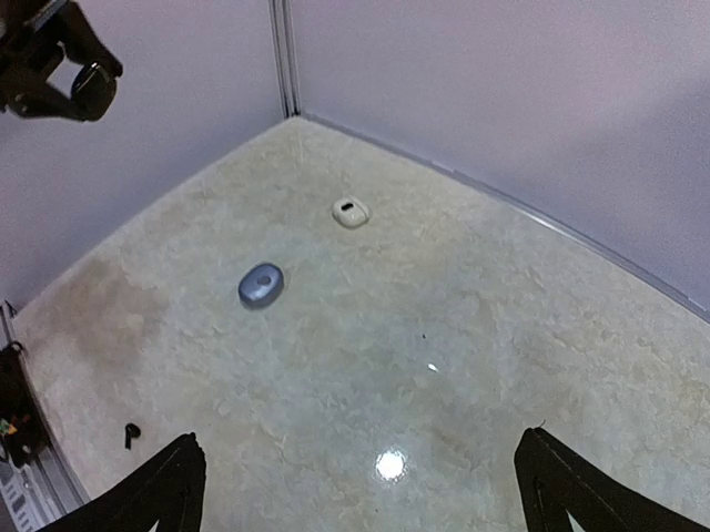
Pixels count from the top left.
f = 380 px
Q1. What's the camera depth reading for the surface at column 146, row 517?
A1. About 6.1cm

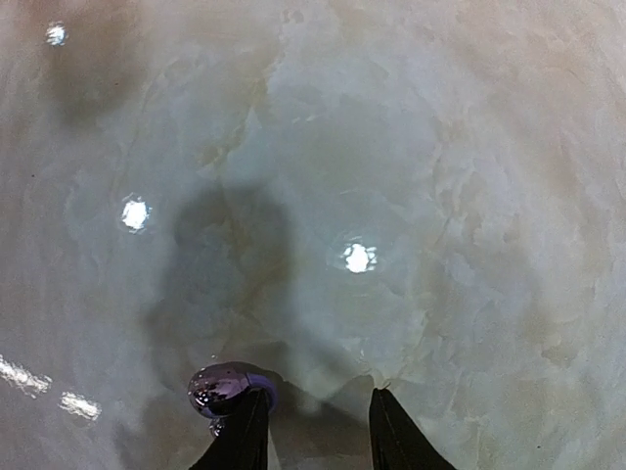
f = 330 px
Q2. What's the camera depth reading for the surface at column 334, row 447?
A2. About 9.9cm

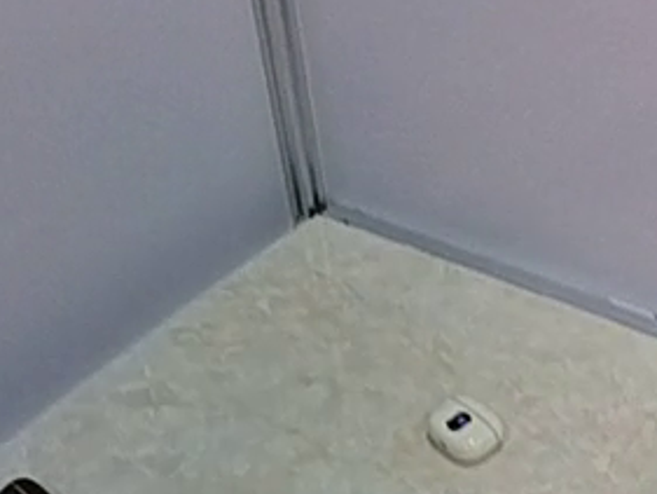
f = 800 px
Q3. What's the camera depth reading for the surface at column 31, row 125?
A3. About 63.6cm

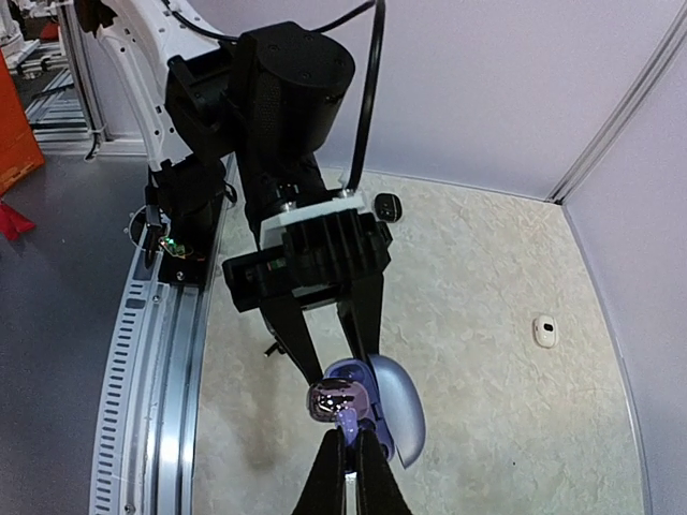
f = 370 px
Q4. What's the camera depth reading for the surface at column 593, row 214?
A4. About 67.6cm

